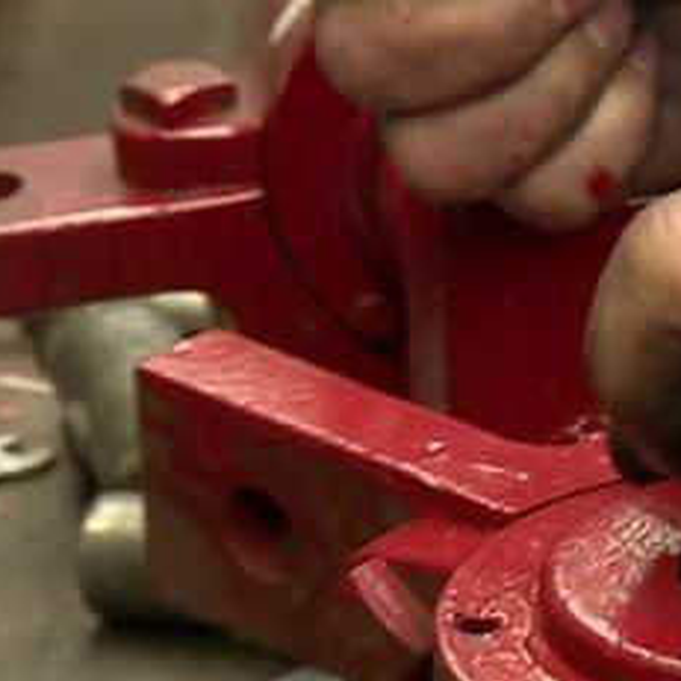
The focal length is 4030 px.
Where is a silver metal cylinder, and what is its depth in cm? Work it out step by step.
Pixel: (119, 561)
Edges: (98, 493), (137, 620)
Size in the image = √((137 - 98)² + (620 - 493)²) = 133 px
Actual size ≈ 3.8 cm
Distance from the camera = focal length · actual size / size in the image = 4030 · 3.8 / 133 = 115.1 cm
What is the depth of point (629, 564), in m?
0.729
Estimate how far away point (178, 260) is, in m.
1.066
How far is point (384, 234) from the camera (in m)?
1.049
